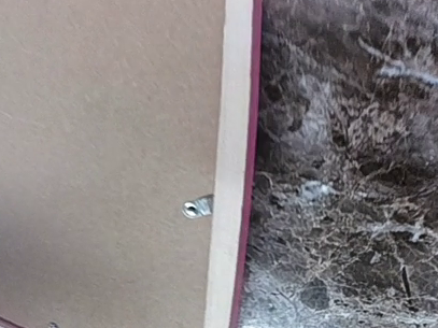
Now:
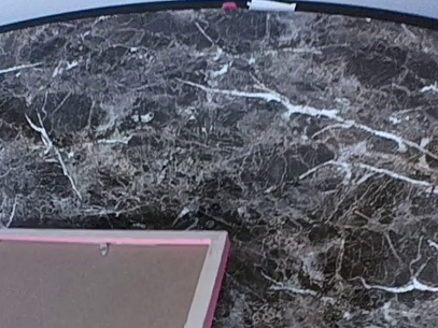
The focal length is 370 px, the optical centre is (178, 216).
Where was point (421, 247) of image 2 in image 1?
out of view
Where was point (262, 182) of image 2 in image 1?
out of view
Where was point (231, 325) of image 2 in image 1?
[307, 148]
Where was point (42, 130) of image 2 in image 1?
out of view
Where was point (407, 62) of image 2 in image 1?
out of view
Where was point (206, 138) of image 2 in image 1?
out of view
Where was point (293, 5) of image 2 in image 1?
out of view
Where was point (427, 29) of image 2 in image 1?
out of view
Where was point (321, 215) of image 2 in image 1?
out of view
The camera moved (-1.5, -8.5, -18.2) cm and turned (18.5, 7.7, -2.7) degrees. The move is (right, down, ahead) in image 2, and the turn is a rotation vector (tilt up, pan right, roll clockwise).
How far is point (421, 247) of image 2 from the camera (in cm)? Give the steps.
Match in image 1: out of view, so can't triangulate
Depth ≈ 32.1 cm
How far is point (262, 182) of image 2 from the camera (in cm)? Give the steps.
Match in image 1: out of view, so can't triangulate
Depth ≈ 38.1 cm
